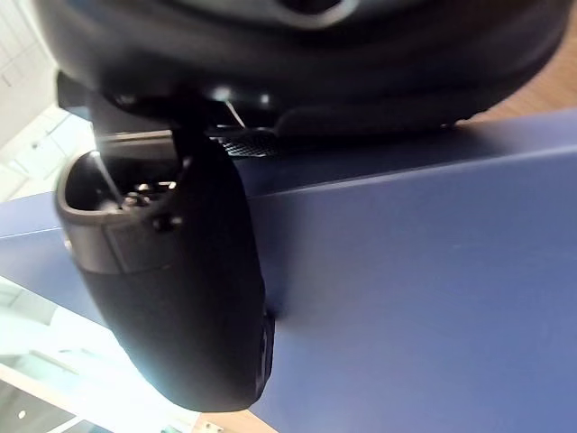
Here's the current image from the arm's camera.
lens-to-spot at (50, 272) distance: 13.1 cm
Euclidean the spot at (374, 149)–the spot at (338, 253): 3.0 cm
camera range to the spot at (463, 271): 7.6 cm
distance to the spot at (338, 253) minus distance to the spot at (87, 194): 2.7 cm
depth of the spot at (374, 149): 7.1 cm
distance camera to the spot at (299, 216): 7.4 cm
